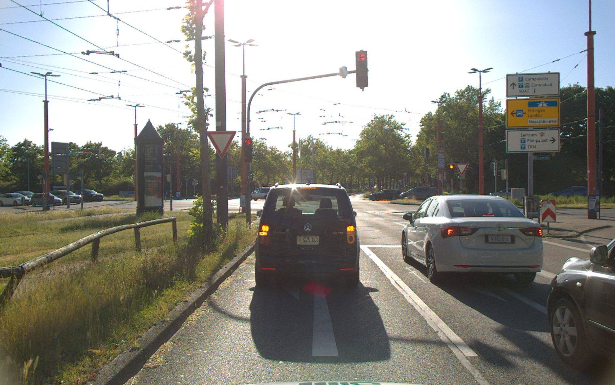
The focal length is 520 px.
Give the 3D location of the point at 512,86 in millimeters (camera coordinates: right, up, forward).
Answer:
(8645, 4248, 22427)

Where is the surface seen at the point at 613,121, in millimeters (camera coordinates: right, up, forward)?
(35665, 7638, 61204)

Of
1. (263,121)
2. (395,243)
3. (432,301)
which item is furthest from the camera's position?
(263,121)

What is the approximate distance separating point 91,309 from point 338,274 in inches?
156

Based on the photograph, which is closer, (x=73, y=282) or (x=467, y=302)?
(x=73, y=282)

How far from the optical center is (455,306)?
7032 millimetres

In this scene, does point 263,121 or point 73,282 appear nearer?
point 73,282

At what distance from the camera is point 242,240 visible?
44.2ft

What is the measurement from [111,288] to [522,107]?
20.0 m

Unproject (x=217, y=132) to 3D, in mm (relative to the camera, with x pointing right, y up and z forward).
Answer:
(-2663, 1502, 14451)

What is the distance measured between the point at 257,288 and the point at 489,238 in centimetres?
377

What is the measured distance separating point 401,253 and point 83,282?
8.70 m

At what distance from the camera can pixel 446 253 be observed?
8.44m

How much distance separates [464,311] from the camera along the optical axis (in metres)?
6.85

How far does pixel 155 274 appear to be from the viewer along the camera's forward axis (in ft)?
25.5

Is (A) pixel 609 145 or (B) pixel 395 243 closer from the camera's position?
(B) pixel 395 243

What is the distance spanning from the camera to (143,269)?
24.7 feet

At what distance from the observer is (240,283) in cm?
870

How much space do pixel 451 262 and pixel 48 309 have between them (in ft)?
19.2

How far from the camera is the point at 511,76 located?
73.6ft

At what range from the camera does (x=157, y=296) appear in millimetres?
6727

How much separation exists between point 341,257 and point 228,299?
1.81m

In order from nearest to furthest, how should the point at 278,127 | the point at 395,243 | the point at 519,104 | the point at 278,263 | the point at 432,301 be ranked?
the point at 432,301 < the point at 278,263 < the point at 395,243 < the point at 519,104 < the point at 278,127
